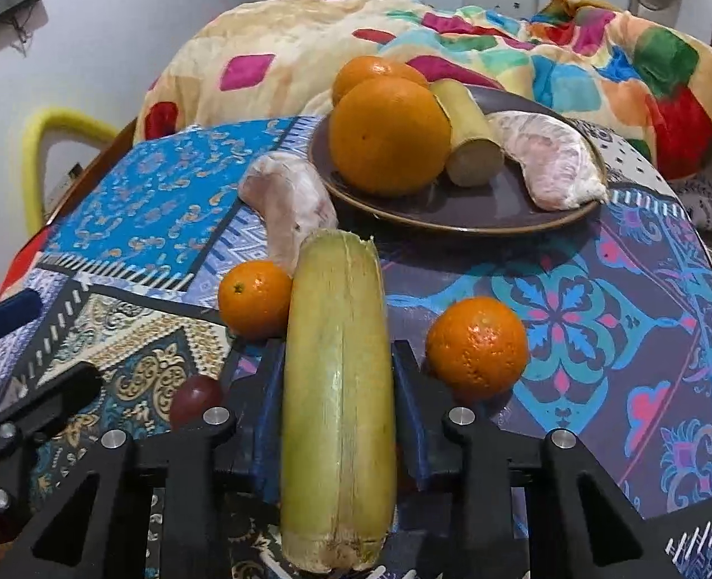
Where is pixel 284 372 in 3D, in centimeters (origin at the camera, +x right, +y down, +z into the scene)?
(-2.1, 2.5, 9.9)

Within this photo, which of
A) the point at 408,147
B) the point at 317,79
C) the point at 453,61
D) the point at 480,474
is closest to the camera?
the point at 480,474

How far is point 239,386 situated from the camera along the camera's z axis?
8.9cm

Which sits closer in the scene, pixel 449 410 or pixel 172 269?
pixel 449 410

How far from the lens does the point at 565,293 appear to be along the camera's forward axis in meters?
0.143

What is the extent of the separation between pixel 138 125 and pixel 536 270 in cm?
74.3

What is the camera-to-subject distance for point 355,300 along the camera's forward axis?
0.348ft

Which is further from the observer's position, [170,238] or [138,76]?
[138,76]

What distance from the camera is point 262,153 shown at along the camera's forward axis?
0.249 m

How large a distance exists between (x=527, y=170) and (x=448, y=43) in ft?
1.645

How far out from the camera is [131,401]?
12.9cm

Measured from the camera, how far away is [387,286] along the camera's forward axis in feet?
0.512

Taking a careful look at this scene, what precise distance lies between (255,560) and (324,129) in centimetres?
24.4

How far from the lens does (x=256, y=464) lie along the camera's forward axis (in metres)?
0.066

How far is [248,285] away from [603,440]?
156mm

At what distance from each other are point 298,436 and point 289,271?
84 mm

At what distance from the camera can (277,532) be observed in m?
0.095

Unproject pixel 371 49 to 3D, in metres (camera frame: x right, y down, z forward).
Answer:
(0.029, -0.372, 0.447)

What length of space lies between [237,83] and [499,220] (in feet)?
1.609

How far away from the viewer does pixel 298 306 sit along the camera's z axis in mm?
109

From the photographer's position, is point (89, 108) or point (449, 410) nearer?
point (449, 410)

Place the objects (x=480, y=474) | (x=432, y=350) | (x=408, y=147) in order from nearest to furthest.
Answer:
(x=480, y=474) → (x=432, y=350) → (x=408, y=147)

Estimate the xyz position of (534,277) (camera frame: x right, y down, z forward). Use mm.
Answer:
(86, -5, 150)
